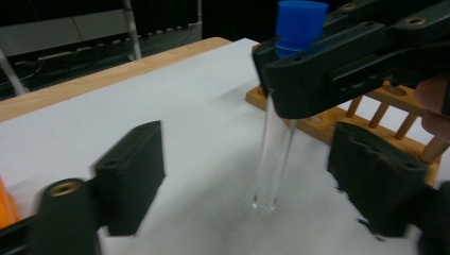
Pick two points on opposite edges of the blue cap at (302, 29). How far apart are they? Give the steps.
True size ≈ 1.6 cm
Edge pixels: (276, 29), (322, 29)
Size in the image = 322 - 276 = 46 px
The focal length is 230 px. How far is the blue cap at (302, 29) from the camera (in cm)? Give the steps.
Depth = focal length × true size / size in the image = 230 × 1.6 / 46 = 8.0 cm
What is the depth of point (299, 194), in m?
0.230
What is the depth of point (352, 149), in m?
0.082
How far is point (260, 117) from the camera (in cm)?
32.5
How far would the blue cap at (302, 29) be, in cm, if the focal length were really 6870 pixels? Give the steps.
Depth = focal length × true size / size in the image = 6870 × 1.6 / 46 = 239.0 cm
